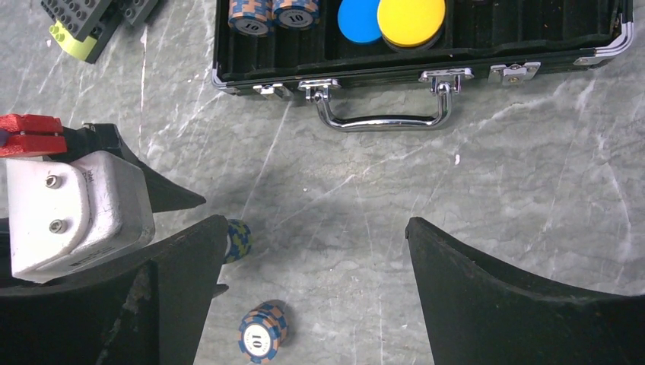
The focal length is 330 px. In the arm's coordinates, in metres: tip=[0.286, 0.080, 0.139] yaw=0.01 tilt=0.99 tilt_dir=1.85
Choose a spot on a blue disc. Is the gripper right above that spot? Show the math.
Blue disc: at (363, 17)
Spot straight below the gripper: (382, 213)
Offset right in the picture ≈ -0.009 m
Offset up in the picture ≈ 0.159 m
Picture right, in the arm's axes = (cos(yaw), sin(yaw)) = (cos(0.01), sin(0.01)) = (1.000, 0.010)
Picture up, in the arm's axes = (-sin(yaw), cos(yaw)) = (-0.010, 1.000)
Move = offset right × picture right + offset up × picture up = -0.009 × (1.000, 0.010) + 0.159 × (-0.010, 1.000) = (-0.011, 0.159) m
New position = tip + move = (0.286, 0.080) + (-0.011, 0.159) = (0.275, 0.239) m
Length of the move = √((-0.011)² + 0.159²) = 0.159 m
Lined up (within 0.02 m)? 0.159 ≥ 0.02, so no
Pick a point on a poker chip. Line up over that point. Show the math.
Poker chip: at (303, 20)
Spot straight below the gripper: (382, 213)
Offset right in the picture ≈ -0.059 m
Offset up in the picture ≈ 0.162 m
Picture right, in the arm's axes = (cos(yaw), sin(yaw)) = (cos(0.01), sin(0.01)) = (1.000, 0.010)
Picture up, in the arm's axes = (-sin(yaw), cos(yaw)) = (-0.010, 1.000)
Move = offset right × picture right + offset up × picture up = -0.059 × (1.000, 0.010) + 0.162 × (-0.010, 1.000) = (-0.061, 0.161) m
New position = tip + move = (0.286, 0.080) + (-0.061, 0.161) = (0.225, 0.241) m
Length of the move = √((-0.061)² + 0.161²) = 0.172 m
Already lined up (within 0.02 m)? 0.172 ≥ 0.02, so no
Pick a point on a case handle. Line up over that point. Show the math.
Case handle: at (444, 79)
Spot straight below the gripper: (382, 213)
Offset right in the picture ≈ 0.052 m
Offset up in the picture ≈ 0.093 m
Picture right, in the arm's axes = (cos(yaw), sin(yaw)) = (cos(0.01), sin(0.01)) = (1.000, 0.010)
Picture up, in the arm's axes = (-sin(yaw), cos(yaw)) = (-0.010, 1.000)
Move = offset right × picture right + offset up × picture up = 0.052 × (1.000, 0.010) + 0.093 × (-0.010, 1.000) = (0.051, 0.094) m
New position = tip + move = (0.286, 0.080) + (0.051, 0.094) = (0.337, 0.174) m
Length of the move = √(0.051² + 0.094²) = 0.107 m
Already lined up (within 0.02 m)? 0.107 ≥ 0.02, so no
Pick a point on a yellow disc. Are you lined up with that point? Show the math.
Yellow disc: at (411, 18)
Spot straight below the gripper: (382, 213)
Offset right in the picture ≈ 0.028 m
Offset up in the picture ≈ 0.147 m
Picture right, in the arm's axes = (cos(yaw), sin(yaw)) = (cos(0.01), sin(0.01)) = (1.000, 0.010)
Picture up, in the arm's axes = (-sin(yaw), cos(yaw)) = (-0.010, 1.000)
Move = offset right × picture right + offset up × picture up = 0.028 × (1.000, 0.010) + 0.147 × (-0.010, 1.000) = (0.027, 0.147) m
New position = tip + move = (0.286, 0.080) + (0.027, 0.147) = (0.313, 0.227) m
Length of the move = √(0.027² + 0.147²) = 0.149 m
Lined up (within 0.02 m)? 0.149 ≥ 0.02, so no
